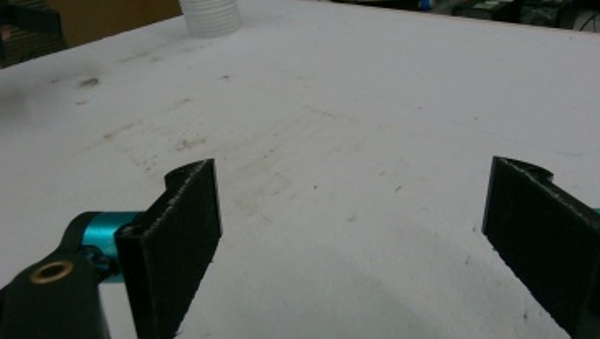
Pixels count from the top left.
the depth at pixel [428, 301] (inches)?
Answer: It's 5.4 inches away.
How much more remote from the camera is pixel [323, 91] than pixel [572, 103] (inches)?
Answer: 2.4 inches, approximately.
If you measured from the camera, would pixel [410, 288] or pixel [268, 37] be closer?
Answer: Pixel [410, 288] is closer to the camera.
